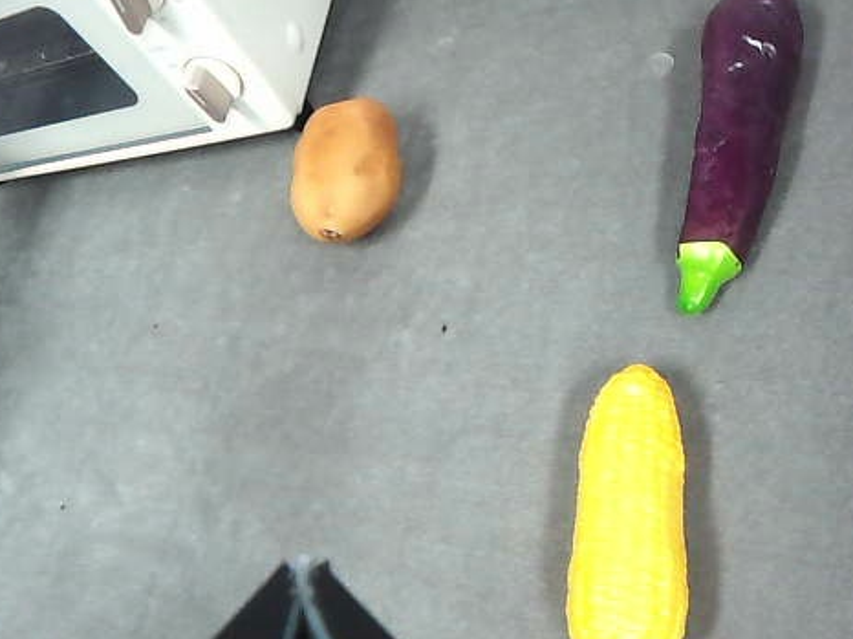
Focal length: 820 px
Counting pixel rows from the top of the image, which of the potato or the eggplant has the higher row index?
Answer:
The potato.
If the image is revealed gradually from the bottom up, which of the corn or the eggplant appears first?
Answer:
The corn.
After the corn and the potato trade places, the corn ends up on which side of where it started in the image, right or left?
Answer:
Left.
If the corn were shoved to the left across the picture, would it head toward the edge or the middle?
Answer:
The middle.
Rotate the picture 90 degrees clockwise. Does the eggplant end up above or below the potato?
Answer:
Below.
